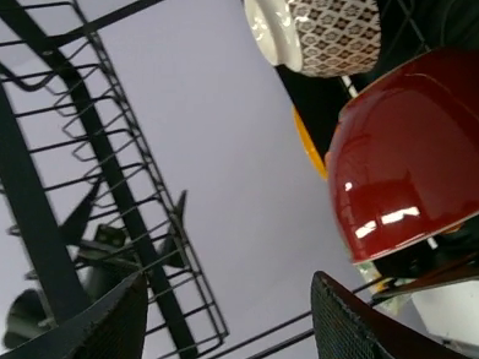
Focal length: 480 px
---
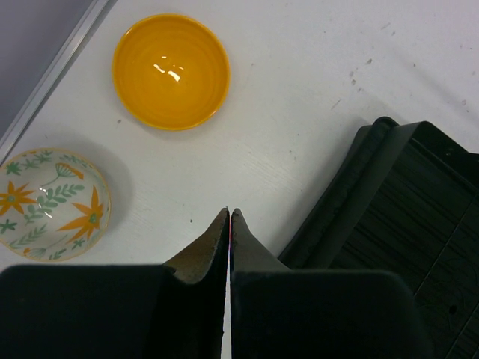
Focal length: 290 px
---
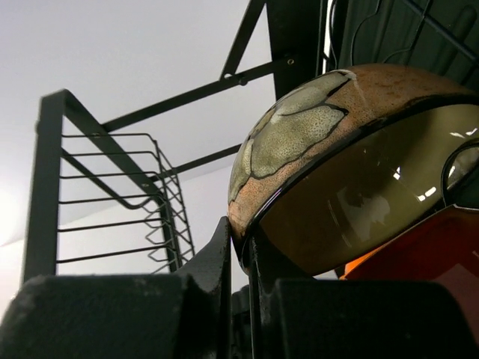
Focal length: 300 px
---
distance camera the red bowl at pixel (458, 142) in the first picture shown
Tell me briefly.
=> Roughly 171 millimeters from the viewpoint.
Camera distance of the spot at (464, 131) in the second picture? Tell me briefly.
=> Around 435 millimeters.
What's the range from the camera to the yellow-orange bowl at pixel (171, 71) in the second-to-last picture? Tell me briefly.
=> 345 millimeters.
